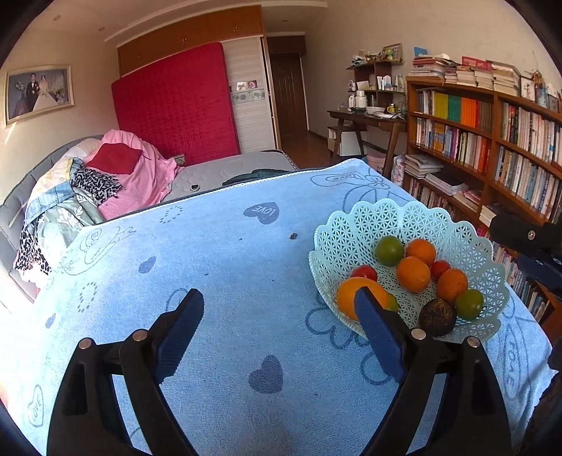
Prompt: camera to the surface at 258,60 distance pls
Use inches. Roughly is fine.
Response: approx. 97 in

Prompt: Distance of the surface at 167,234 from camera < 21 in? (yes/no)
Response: yes

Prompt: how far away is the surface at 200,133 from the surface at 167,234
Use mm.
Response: approx. 2772 mm

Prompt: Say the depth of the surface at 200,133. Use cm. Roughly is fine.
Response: approx. 262 cm

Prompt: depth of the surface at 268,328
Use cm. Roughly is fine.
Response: approx. 20 cm

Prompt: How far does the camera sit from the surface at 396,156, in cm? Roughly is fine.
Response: approx. 177 cm

